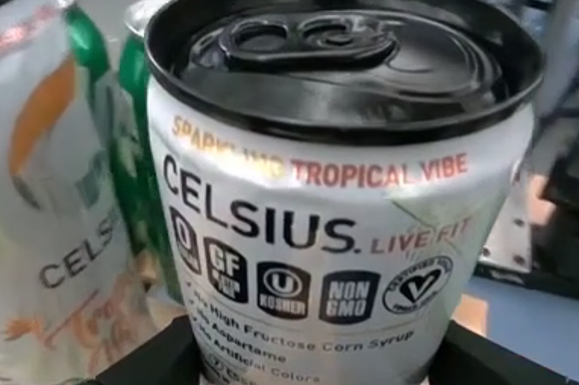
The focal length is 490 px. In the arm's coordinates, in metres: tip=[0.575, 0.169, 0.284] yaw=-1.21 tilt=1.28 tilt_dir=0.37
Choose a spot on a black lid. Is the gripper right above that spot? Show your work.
Black lid: at (353, 61)
Where the gripper would land: (314, 341)
Gap right in the image ≈ 0.003 m
Gap up in the image ≈ 0.000 m
Image right, in the arm's axes = (cos(yaw), sin(yaw)) = (cos(-1.21), sin(-1.21)) = (0.353, -0.936)
Image up, in the arm's axes = (-sin(yaw), cos(yaw)) = (0.936, 0.353)
Move = gap right × image right + gap up × image up = 0.003 × (0.353, -0.936) + 0.000 × (0.936, 0.353) = (0.001, -0.003) m
New position = tip + move = (0.575, 0.169) + (0.001, -0.003) = (0.576, 0.166) m
Length of the move = √(0.001² + (-0.003)²) = 0.003 m
Lined up (within 0.02 m)? 0.003 < 0.02, so yes
